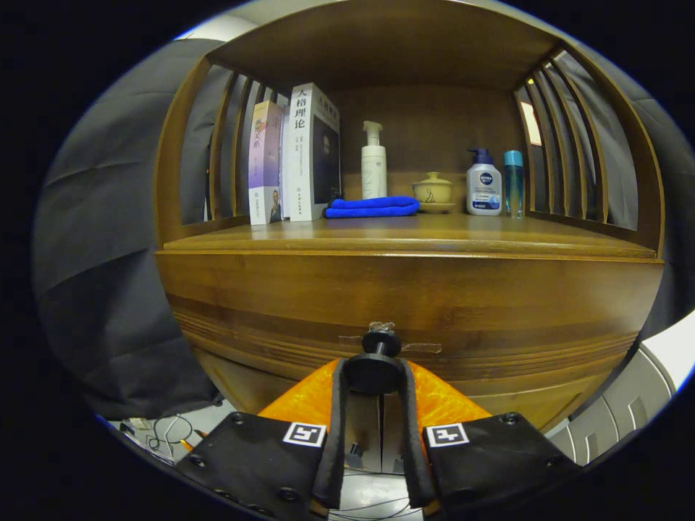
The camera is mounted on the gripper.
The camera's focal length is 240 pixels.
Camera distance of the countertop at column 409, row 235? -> about 6.3in
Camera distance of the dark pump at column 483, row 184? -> about 13.1in
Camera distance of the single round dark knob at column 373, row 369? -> about 4.7in
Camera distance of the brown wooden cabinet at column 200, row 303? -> about 8.6in
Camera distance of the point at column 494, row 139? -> about 14.5in
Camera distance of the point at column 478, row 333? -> about 5.4in
